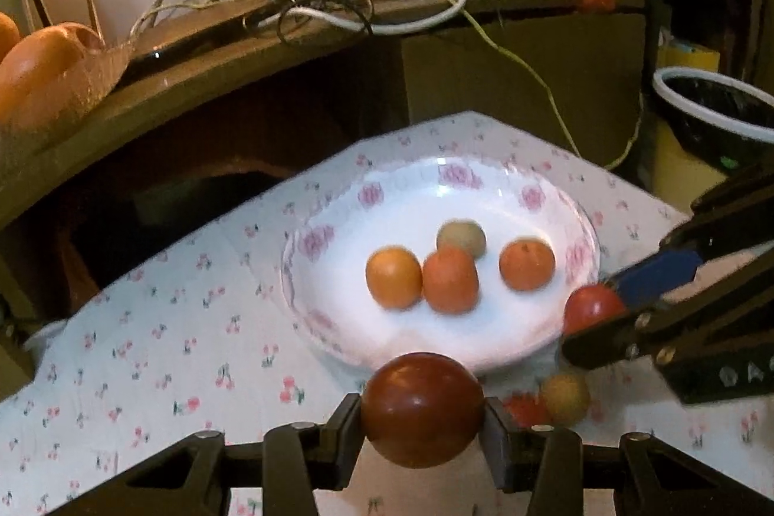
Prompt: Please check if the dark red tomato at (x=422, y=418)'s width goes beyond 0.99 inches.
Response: yes

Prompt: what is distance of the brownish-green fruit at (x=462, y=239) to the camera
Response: 10.0 inches, roughly.

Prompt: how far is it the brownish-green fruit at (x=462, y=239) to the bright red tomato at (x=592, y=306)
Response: It's about 4.1 inches.

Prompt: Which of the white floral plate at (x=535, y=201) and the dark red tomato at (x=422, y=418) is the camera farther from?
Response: I think the white floral plate.

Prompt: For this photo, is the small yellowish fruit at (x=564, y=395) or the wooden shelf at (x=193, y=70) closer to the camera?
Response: The small yellowish fruit, by the look of it.

